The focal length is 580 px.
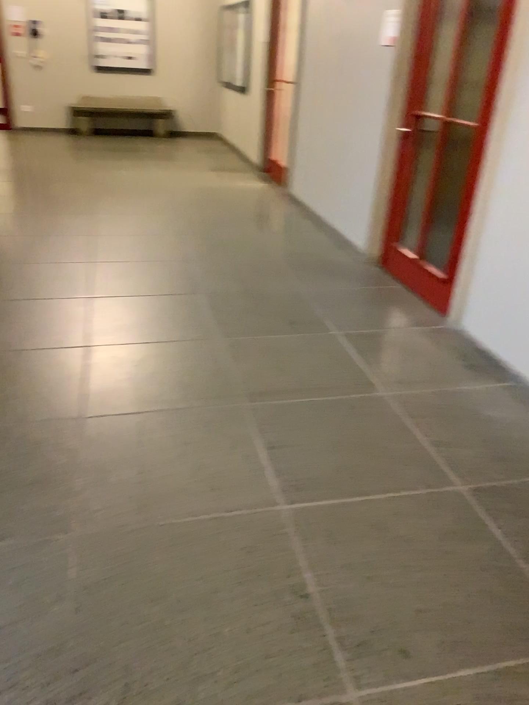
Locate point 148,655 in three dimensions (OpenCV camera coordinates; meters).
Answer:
(-0.30, 0.81, 1.51)

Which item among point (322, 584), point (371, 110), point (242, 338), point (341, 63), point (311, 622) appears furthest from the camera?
point (341, 63)

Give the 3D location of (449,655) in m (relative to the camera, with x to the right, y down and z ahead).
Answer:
(0.50, 0.83, 1.56)

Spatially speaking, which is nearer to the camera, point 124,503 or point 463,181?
point 124,503

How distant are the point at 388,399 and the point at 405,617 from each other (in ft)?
3.94

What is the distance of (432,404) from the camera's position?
2709mm

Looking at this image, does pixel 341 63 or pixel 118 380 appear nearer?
pixel 118 380

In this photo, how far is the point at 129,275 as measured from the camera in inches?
157

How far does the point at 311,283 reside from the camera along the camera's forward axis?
405 centimetres

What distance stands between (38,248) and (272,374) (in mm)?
2502

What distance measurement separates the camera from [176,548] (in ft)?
6.05

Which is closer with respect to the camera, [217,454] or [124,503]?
[124,503]

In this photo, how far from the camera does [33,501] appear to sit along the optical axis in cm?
199

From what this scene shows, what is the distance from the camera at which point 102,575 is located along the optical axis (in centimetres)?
173

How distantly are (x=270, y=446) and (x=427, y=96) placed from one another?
8.94 feet

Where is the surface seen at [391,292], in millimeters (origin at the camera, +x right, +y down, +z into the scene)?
(880, -364, 4016)

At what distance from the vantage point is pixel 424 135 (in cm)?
395

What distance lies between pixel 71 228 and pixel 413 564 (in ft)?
13.3

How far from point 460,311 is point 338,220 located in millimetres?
1914

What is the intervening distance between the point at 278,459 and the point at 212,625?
78 centimetres

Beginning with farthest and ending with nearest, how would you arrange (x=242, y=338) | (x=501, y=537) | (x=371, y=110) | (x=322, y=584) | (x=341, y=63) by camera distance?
(x=341, y=63)
(x=371, y=110)
(x=242, y=338)
(x=501, y=537)
(x=322, y=584)

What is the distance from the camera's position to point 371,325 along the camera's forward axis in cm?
348

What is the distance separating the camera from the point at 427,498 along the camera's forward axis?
6.94ft
